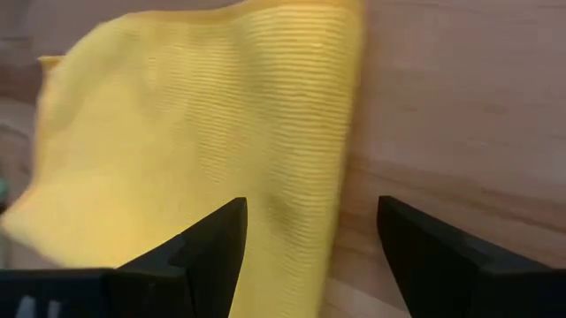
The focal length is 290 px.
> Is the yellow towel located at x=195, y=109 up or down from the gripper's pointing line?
up
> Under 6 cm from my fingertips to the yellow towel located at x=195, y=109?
no
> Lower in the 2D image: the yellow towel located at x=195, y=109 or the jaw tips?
the jaw tips
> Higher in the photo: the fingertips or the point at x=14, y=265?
the fingertips
